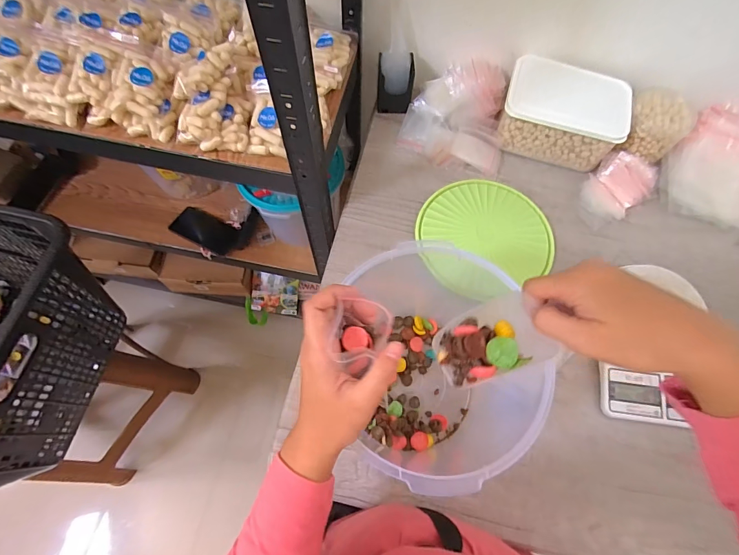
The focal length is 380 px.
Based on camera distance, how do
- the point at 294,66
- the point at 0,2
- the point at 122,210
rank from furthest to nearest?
the point at 122,210
the point at 0,2
the point at 294,66

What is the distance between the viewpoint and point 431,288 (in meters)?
0.522

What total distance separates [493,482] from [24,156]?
1206 millimetres

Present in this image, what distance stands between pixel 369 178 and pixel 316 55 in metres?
0.196

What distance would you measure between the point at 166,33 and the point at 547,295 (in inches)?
24.02

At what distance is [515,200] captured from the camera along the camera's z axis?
60.4 cm

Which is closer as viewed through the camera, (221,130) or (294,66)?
(294,66)

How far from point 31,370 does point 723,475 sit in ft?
2.572

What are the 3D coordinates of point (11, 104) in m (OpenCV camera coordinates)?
(-0.514, -0.248, 0.539)

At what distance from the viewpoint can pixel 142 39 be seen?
1.749ft

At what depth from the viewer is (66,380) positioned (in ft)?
2.116

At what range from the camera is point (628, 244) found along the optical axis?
60.1 centimetres

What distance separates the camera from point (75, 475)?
899mm

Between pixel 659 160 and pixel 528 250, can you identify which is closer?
pixel 528 250

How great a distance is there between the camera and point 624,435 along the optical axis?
482mm

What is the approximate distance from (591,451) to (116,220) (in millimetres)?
1036

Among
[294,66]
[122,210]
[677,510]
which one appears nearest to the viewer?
[294,66]

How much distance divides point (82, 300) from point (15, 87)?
0.322 m

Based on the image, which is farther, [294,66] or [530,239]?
[530,239]

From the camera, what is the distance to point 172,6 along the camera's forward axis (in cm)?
57.8

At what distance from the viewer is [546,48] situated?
613 mm

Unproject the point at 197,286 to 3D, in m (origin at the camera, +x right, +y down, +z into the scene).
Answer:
(-0.518, 0.026, 1.129)

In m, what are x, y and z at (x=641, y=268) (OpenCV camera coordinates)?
(0.387, -0.012, 0.533)
